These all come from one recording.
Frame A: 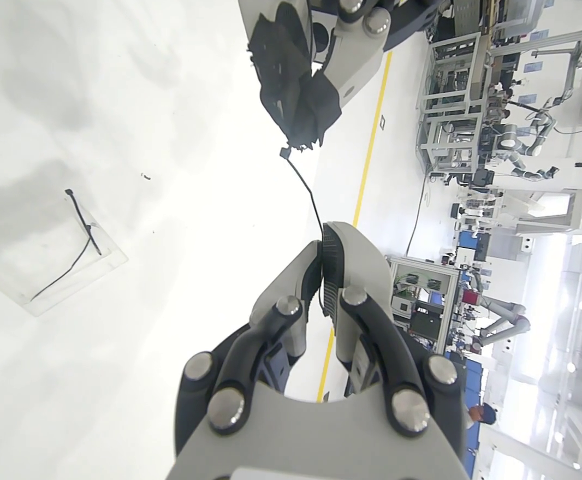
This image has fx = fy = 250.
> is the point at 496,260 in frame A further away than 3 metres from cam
Yep.
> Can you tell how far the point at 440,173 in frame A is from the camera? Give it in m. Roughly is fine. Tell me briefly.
Maybe 4.1 metres.
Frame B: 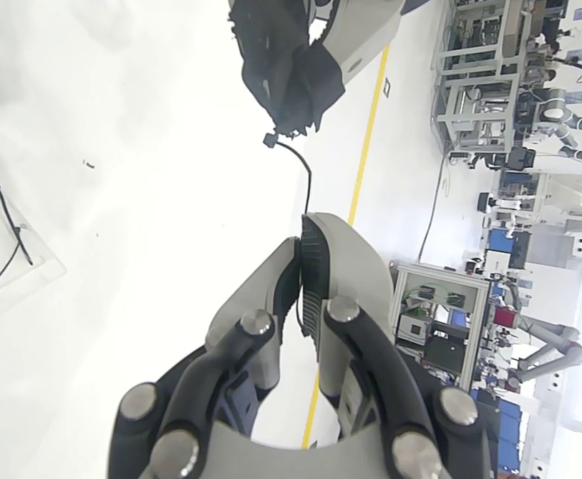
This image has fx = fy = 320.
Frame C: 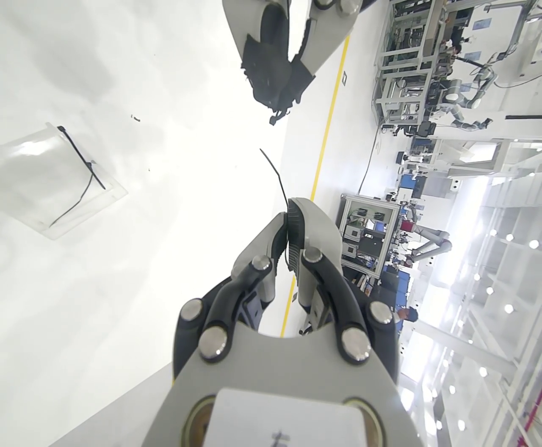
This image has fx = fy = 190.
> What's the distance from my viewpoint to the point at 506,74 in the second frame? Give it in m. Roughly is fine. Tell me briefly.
3.3 metres, roughly.
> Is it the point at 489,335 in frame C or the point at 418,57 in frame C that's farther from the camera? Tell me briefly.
The point at 489,335 in frame C, by depth.
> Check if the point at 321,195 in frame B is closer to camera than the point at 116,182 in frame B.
Nope.
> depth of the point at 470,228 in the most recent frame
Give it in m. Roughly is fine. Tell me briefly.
4.9 metres.
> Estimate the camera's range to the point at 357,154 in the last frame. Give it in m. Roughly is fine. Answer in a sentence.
The depth is 3.4 metres.
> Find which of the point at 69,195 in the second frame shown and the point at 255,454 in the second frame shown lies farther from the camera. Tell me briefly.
Farther: the point at 69,195 in the second frame shown
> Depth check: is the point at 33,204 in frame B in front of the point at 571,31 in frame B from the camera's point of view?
Yep.
